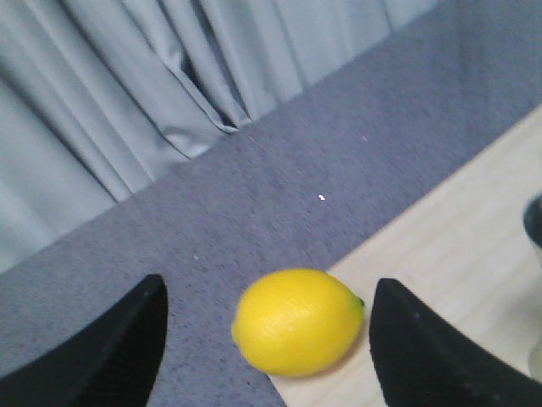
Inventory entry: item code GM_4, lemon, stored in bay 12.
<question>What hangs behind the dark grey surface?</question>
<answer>a pale grey-blue curtain</answer>
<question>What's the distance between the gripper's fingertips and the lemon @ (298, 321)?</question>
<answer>0.150m.</answer>
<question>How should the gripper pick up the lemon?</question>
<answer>Close the fingers gently around its middle so it doesn't get squashed or roll away.</answer>
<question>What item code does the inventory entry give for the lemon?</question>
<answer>GM_4</answer>
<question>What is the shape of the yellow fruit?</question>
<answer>a rounded oval</answer>
